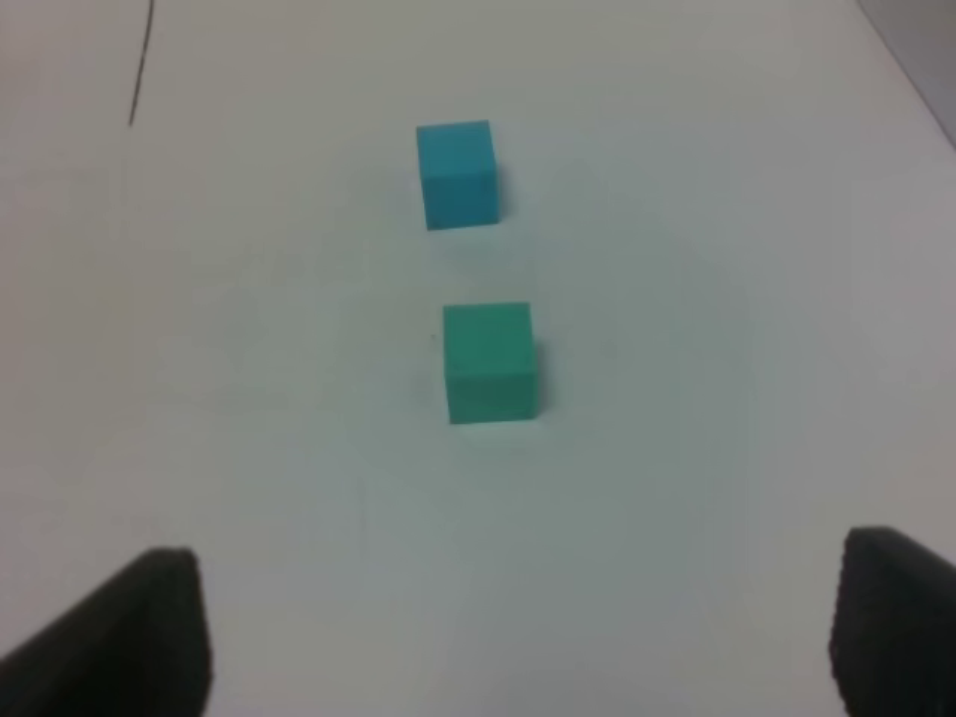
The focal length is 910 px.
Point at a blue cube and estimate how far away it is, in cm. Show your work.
Pixel: (456, 153)
Opposite edges: (454, 125), (464, 226)
Size in pixels = √((464 - 454)² + (226 - 125)²) = 101 px
Real size ≈ 5.5 cm
Distance from the camera = focal length × real size / size in pixels = 910 × 5.5 / 101 = 49.6 cm
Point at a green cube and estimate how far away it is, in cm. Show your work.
Pixel: (489, 339)
Opposite edges: (487, 305), (494, 420)
Size in pixels = √((494 - 487)² + (420 - 305)²) = 115 px
Real size ≈ 5.3 cm
Distance from the camera = focal length × real size / size in pixels = 910 × 5.3 / 115 = 41.9 cm
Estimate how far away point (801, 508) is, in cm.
39.8
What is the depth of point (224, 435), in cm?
42.3
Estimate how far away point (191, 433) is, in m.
0.424
